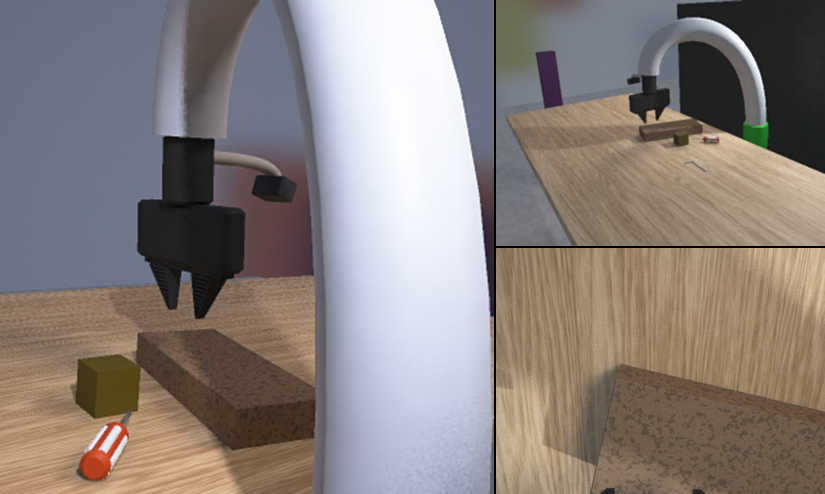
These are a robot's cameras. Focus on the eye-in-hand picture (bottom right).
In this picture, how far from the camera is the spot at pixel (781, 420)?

Roughly 164 millimetres.

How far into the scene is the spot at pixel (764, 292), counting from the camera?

Estimated at 173 millimetres.

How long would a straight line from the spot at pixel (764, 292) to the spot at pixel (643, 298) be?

I'd say 79 millimetres.

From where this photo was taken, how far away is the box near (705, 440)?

I'd say 167 millimetres.

